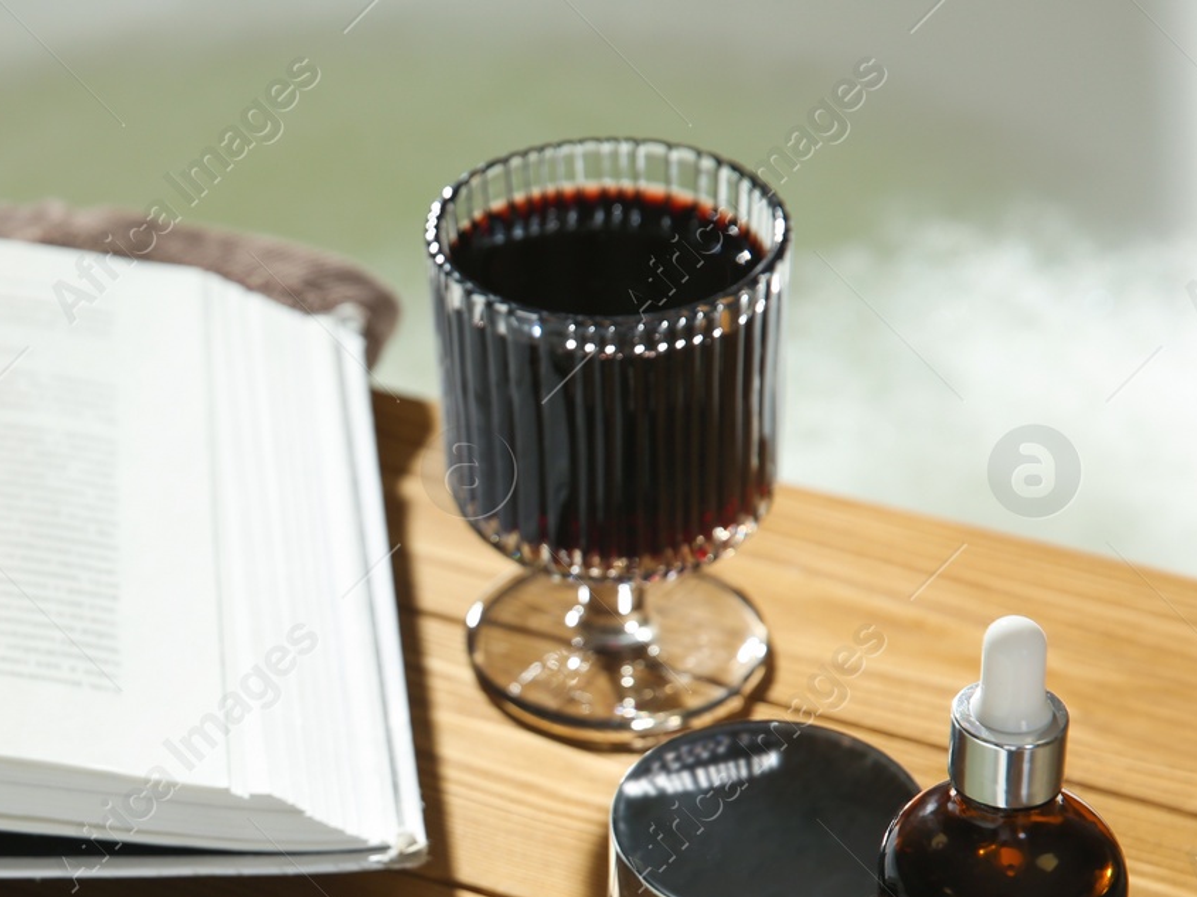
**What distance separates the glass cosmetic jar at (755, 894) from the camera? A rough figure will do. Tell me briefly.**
556 millimetres, roughly.

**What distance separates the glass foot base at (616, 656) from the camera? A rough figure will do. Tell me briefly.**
660 millimetres, roughly.

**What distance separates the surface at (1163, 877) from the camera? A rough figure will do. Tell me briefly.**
609 millimetres, roughly.

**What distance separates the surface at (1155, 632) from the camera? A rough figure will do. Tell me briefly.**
662 millimetres, roughly.

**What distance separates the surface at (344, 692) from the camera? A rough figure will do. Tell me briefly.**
627 millimetres, roughly.

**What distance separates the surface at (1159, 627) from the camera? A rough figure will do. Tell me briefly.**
663 millimetres, roughly.

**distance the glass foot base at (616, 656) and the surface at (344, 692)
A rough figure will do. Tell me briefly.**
About 68 millimetres apart.

